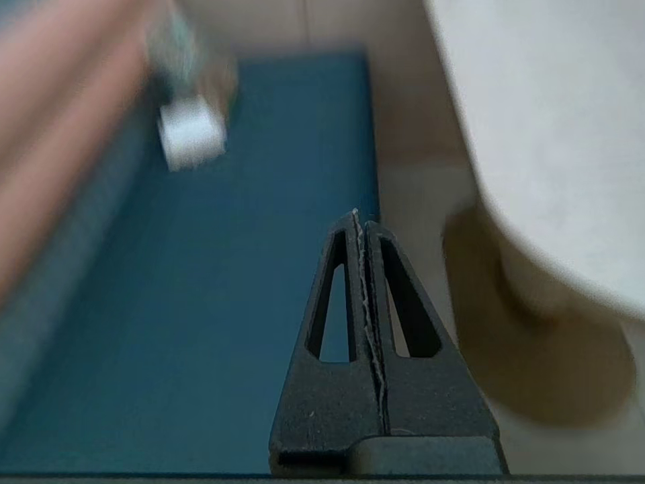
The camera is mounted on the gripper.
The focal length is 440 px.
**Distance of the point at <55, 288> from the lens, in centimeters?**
79.0 cm from the camera.

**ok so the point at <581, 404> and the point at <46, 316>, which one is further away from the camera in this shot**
The point at <581, 404> sits farther back.

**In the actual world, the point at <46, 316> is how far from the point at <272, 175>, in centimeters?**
Estimated: 51.9 cm.

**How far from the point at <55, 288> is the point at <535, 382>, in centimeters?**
Close to 109.9 cm.

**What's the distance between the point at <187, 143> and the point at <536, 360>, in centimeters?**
That's roughly 103.1 cm.

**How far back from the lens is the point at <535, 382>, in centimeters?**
I'd estimate 109.2 cm.

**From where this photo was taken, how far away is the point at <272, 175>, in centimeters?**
About 97.9 cm.

